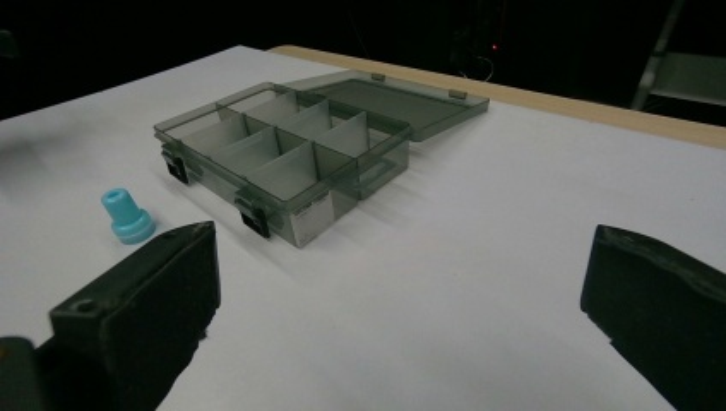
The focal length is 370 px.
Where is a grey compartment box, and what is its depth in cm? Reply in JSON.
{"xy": [321, 161], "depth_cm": 29.5}
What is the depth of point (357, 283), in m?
0.23
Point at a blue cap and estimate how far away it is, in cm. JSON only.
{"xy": [132, 226], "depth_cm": 27.0}
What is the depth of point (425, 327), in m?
0.20
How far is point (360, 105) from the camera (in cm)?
42.3
